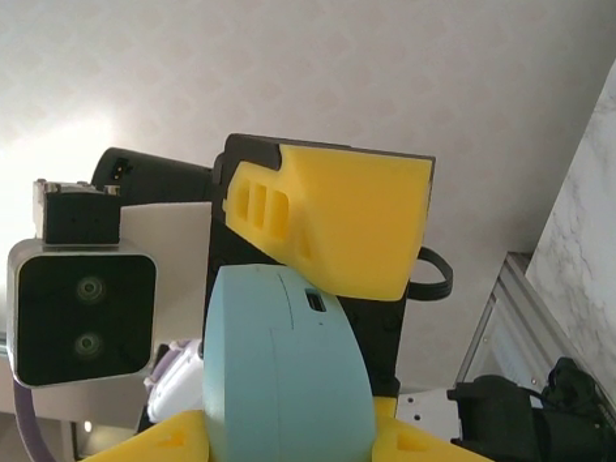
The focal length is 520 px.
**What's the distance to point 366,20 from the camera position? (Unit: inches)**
24.3

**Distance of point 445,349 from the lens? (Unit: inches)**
33.2

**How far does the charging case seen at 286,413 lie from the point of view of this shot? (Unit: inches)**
3.0

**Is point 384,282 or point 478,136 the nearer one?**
point 384,282

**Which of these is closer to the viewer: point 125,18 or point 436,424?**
point 436,424

